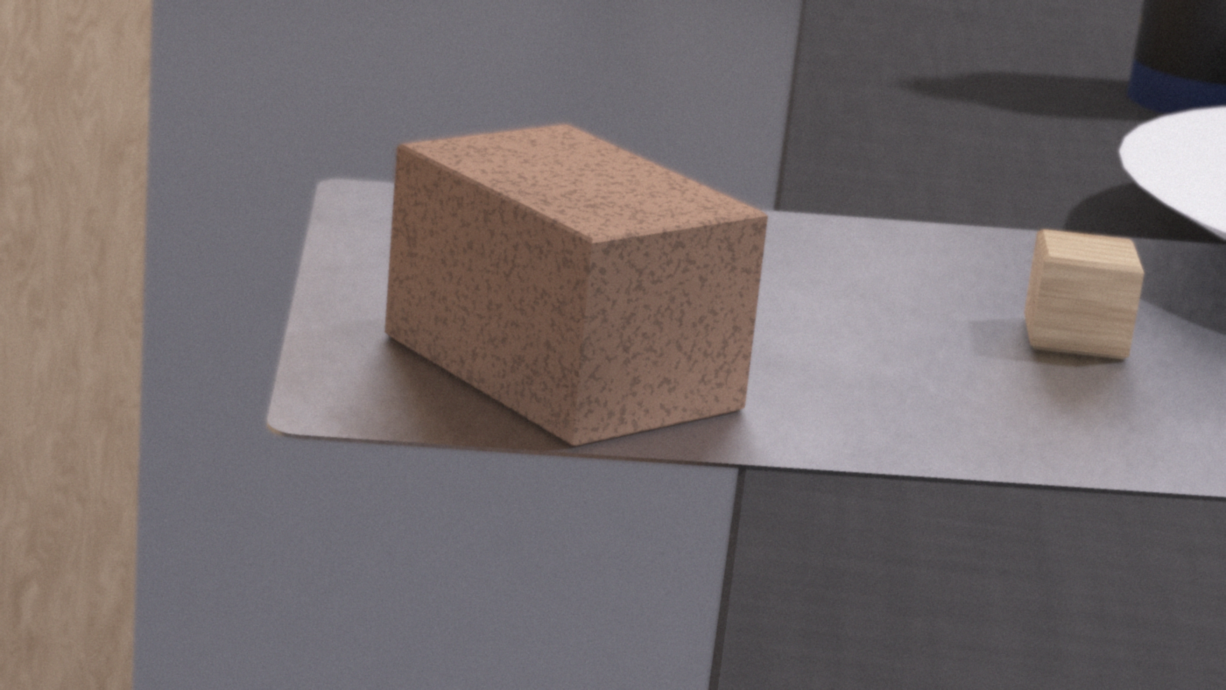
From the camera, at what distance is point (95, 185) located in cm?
113.5

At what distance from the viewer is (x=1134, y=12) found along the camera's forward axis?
1.11 m

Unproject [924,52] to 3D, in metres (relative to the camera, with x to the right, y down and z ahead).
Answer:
(0.124, -0.116, 0.998)

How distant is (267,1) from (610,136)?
0.82 meters

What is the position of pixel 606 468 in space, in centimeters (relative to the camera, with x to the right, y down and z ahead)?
(-0.6, 11.7, 238.3)

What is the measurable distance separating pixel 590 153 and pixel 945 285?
5.51 inches

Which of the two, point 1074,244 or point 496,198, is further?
point 1074,244

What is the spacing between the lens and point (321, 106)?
11.377 feet

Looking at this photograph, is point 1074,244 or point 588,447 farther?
point 1074,244

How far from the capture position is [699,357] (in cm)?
60.2

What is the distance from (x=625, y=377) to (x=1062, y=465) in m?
0.11

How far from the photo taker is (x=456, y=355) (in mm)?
618

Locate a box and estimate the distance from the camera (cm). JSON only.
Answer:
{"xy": [574, 279], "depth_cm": 57.5}

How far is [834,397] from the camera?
0.63 m

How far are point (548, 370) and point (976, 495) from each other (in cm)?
10.4

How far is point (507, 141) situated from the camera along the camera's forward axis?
63.6 centimetres

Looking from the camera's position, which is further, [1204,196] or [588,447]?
[1204,196]

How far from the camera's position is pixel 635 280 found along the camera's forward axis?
580 mm
